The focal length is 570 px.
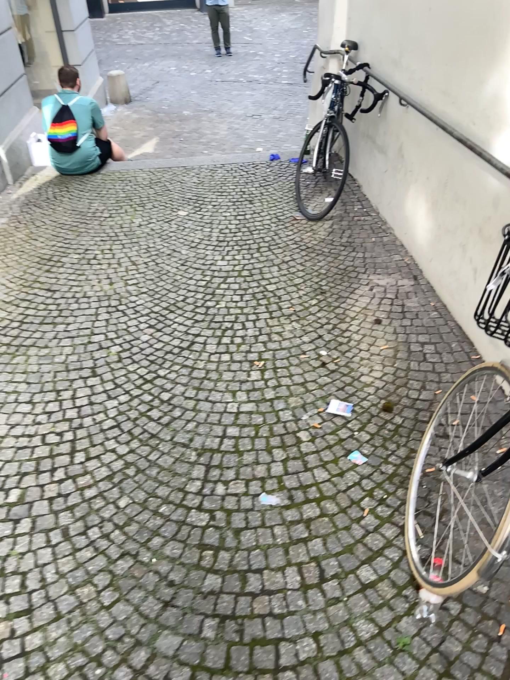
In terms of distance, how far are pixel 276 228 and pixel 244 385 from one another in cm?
172

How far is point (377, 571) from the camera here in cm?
173

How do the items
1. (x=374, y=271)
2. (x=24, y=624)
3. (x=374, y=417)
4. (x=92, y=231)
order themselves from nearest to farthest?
(x=24, y=624), (x=374, y=417), (x=374, y=271), (x=92, y=231)

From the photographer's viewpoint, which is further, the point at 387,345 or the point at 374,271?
the point at 374,271

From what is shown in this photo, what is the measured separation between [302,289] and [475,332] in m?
1.04

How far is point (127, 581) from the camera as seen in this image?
68.6 inches

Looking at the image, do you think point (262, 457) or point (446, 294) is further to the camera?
point (446, 294)

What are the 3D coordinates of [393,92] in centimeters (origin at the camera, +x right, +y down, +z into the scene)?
(86, -148, 349)

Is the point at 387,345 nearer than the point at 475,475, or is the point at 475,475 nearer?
the point at 475,475

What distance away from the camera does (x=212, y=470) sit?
212 centimetres

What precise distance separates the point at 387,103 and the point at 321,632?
3130 mm

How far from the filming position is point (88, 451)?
2207 mm

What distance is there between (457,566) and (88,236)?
3.16m

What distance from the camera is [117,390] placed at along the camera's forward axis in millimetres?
2518

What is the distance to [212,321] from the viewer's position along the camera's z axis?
2.98 meters

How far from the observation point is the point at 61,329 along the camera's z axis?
294 cm

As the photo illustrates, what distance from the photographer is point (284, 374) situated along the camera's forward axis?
2.58 m

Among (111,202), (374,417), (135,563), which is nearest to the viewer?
(135,563)

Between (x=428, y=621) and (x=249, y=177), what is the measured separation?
3894 mm

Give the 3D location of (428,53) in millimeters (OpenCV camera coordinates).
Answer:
(891, -1433, 2898)

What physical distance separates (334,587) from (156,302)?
1900 mm

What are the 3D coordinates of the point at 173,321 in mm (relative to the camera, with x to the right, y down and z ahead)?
(-429, -60, 2990)

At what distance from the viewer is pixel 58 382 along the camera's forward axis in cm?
257
